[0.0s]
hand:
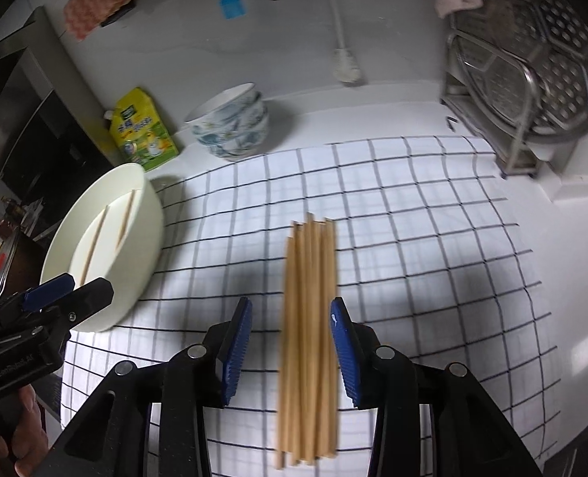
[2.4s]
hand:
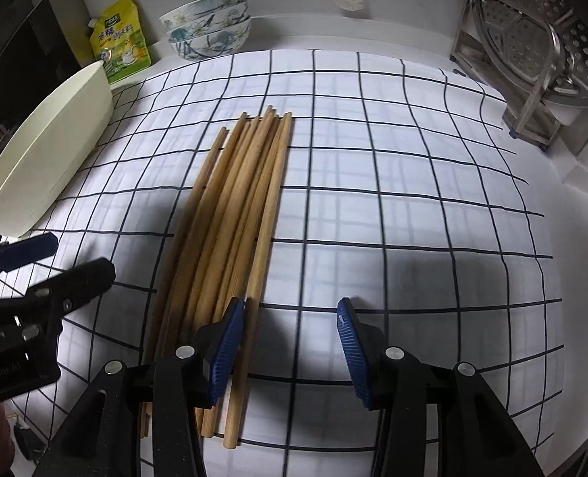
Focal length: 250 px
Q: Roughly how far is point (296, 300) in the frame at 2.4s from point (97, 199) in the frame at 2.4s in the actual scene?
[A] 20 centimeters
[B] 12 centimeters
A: A
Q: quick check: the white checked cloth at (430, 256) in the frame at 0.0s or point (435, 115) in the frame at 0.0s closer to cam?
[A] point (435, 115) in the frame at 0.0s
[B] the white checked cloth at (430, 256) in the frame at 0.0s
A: B
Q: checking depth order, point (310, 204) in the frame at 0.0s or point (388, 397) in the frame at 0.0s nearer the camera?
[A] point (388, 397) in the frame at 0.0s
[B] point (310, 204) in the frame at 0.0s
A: A
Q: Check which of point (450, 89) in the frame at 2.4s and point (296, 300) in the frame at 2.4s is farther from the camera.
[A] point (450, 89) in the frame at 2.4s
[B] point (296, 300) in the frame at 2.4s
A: A
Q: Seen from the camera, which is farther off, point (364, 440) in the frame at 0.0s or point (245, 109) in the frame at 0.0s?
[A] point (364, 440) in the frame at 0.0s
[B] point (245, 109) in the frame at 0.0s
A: B
